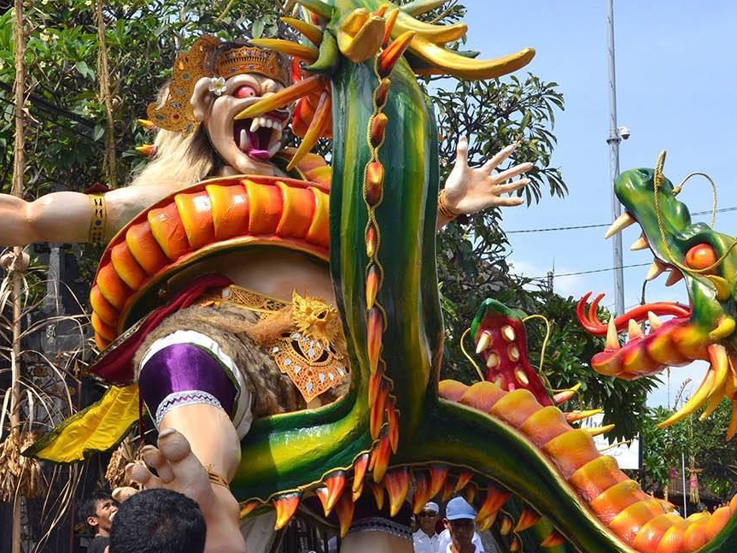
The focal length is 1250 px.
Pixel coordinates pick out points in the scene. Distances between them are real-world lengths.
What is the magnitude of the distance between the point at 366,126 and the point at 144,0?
18.2 ft

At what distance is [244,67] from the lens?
172 inches

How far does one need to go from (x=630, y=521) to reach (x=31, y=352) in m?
3.38

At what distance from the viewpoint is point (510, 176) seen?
4.19 meters

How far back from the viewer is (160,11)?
8522mm

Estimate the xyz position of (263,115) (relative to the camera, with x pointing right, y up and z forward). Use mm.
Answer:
(-356, 544, 4213)

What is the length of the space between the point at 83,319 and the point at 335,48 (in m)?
3.61

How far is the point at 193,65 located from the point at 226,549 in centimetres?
199

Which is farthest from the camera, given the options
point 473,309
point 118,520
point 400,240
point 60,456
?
point 473,309

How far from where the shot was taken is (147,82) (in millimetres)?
8119

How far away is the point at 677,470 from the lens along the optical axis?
26.8m

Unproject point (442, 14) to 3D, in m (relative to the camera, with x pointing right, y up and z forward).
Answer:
(0.27, 0.95, 4.53)

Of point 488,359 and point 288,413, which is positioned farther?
point 488,359

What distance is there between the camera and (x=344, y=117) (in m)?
3.44

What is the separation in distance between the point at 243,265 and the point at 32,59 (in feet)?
15.4

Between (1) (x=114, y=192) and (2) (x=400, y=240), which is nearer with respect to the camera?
(2) (x=400, y=240)

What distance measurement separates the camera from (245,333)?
3.73m

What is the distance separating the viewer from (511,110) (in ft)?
28.1

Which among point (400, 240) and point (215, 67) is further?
point (215, 67)

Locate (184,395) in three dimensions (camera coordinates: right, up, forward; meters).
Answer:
(-0.50, -0.32, 3.42)

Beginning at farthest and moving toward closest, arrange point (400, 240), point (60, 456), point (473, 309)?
point (473, 309), point (60, 456), point (400, 240)

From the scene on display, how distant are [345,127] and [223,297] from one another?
81cm

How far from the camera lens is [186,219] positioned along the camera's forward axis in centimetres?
393
